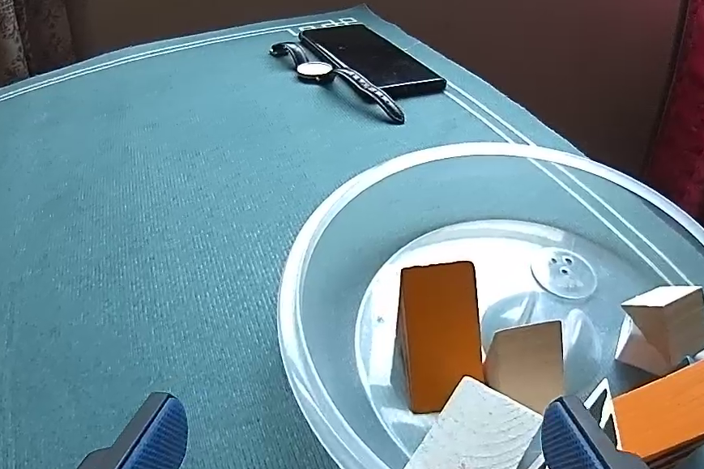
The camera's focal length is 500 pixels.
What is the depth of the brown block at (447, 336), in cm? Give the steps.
Real span ≈ 3.2 cm
Edges: (397, 341), (480, 334)
Span in the image = √((480 − 397)² + (341 − 334)²) = 83 px
Depth = focal length × real span / span in the image = 500 × 3.2 / 83 = 19.3 cm
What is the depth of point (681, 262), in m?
0.24
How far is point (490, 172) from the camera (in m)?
0.27
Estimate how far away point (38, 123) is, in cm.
35.2
